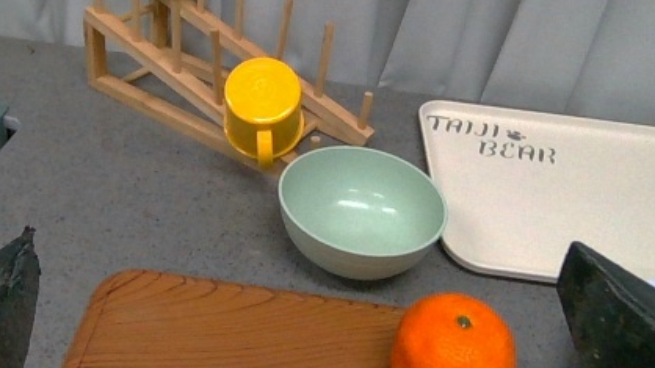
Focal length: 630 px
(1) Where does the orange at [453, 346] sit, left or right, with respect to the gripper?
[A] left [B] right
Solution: [B] right
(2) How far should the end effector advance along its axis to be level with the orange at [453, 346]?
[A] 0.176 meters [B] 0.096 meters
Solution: [A] 0.176 meters
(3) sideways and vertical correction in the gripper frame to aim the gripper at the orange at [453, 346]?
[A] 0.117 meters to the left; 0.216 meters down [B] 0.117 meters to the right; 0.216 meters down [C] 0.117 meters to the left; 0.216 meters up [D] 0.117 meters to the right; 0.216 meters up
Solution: [B] 0.117 meters to the right; 0.216 meters down
